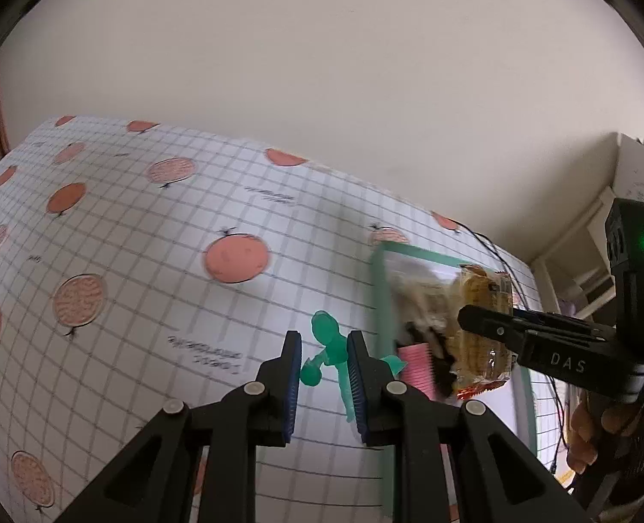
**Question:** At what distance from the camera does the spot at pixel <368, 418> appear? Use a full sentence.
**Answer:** As far as I can tell, the spot at pixel <368, 418> is 68 millimetres from the camera.

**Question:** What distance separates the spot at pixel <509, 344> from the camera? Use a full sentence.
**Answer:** The spot at pixel <509, 344> has a depth from the camera of 120 millimetres.

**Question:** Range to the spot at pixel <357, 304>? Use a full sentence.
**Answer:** The scene depth at the spot at pixel <357, 304> is 276 millimetres.

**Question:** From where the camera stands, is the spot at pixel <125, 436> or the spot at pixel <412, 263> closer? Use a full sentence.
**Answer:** Between the spot at pixel <125, 436> and the spot at pixel <412, 263>, the one closer to the camera is the spot at pixel <125, 436>.

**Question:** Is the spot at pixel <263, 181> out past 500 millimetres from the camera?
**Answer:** No.

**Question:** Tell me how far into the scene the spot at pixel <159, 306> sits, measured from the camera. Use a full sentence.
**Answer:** The scene depth at the spot at pixel <159, 306> is 210 millimetres.

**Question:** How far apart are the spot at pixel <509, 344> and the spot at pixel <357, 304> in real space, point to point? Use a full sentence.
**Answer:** The estimated distance from the spot at pixel <357, 304> to the spot at pixel <509, 344> is 172 millimetres.

